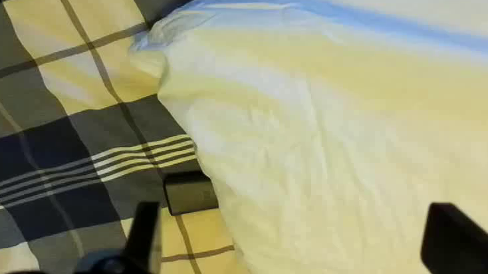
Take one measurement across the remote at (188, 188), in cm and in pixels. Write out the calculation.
True span: about 5.7 cm
Opposite edges: (185, 170), (193, 212)
Span in the image = sqrt((193 - 185)^2 + (212 - 170)^2) = 43 px
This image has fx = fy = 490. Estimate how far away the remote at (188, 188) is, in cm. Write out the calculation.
Depth = focal length * true span / span in the image = 490 * 5.7 / 43 = 65.0 cm
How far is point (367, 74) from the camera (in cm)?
44.7
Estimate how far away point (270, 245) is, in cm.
55.9
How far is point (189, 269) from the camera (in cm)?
69.7
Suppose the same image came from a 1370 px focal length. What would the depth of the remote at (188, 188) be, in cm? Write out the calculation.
Depth = focal length * true span / span in the image = 1370 * 5.7 / 43 = 181.6 cm
